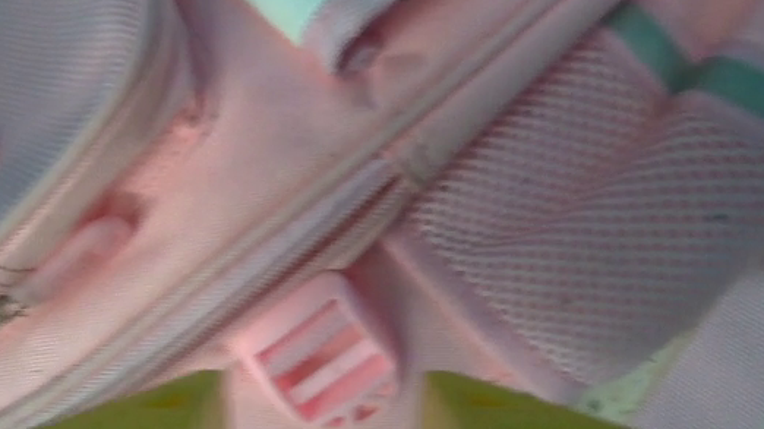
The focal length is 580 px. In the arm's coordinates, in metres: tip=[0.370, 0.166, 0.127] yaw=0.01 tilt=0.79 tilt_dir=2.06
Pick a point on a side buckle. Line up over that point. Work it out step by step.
Side buckle: pixel (313, 363)
Where the gripper would land: (426, 365)
Error right in the image ≈ -0.025 m
Error up in the image ≈ 0.001 m
Image right, in the arm's axes = (cos(yaw), sin(yaw)) = (cos(0.01), sin(0.01)) = (1.000, 0.010)
Image up, in the arm's axes = (-sin(yaw), cos(yaw)) = (-0.010, 1.000)
Move = error right × image right + error up × image up = -0.025 × (1.000, 0.010) + 0.001 × (-0.010, 1.000) = (-0.025, 0.001) m
New position = tip + move = (0.370, 0.166) + (-0.025, 0.001) = (0.345, 0.167) m
Length of the move = √((-0.025)² + 0.001²) = 0.025 m
Lined up before the move (within 0.02 m)? 0.025 ≥ 0.02, so no
